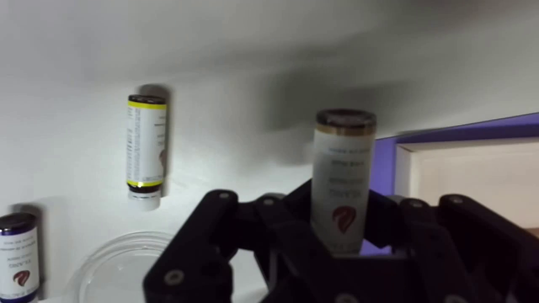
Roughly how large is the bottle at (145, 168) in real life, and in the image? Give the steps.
Physical span ≈ 8.1 cm
Edges: (145, 210), (147, 96)
Span in pixels = sqrt((147 - 145)^2 + (210 - 96)^2) = 114 px
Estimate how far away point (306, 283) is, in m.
0.076
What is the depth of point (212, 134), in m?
0.226
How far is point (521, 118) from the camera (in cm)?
23.9
